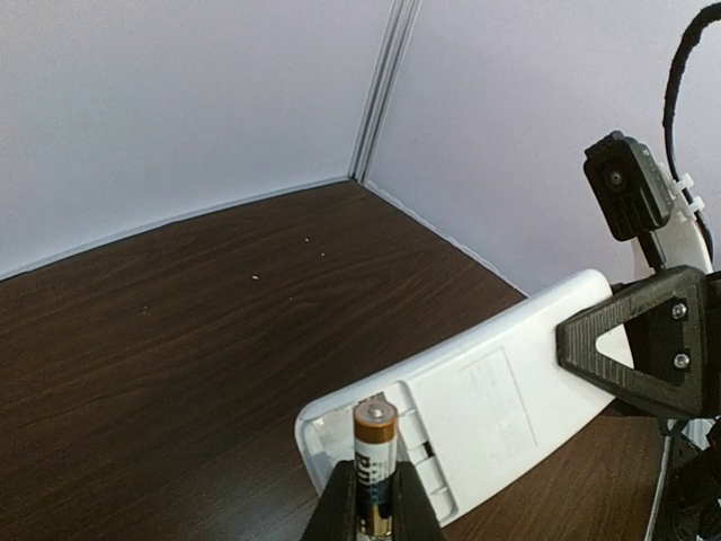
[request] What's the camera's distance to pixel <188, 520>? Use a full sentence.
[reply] Pixel <188, 520> sits 8.6 in from the camera.
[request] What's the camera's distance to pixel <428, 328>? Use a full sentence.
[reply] Pixel <428, 328> sits 17.7 in from the camera.
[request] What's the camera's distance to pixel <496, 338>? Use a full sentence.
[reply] Pixel <496, 338> sits 4.5 in from the camera.
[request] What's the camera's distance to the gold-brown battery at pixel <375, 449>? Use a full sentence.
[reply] The gold-brown battery at pixel <375, 449> sits 3.1 in from the camera.
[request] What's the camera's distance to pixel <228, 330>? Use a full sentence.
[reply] Pixel <228, 330> sits 14.6 in from the camera.
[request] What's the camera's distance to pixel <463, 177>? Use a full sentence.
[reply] Pixel <463, 177> sits 25.2 in from the camera.
